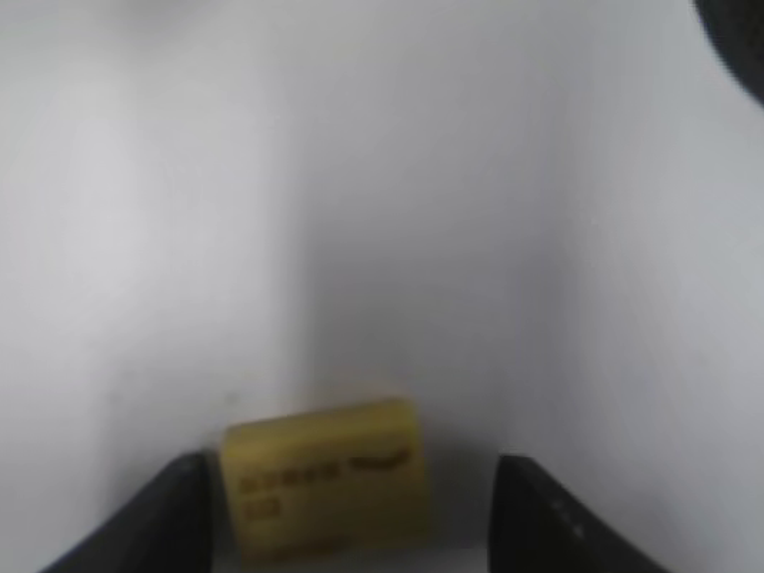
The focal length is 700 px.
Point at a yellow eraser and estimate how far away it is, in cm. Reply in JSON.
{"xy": [327, 482], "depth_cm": 11.6}
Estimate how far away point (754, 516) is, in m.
0.13
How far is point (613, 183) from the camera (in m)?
0.12
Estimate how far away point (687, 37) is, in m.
0.12
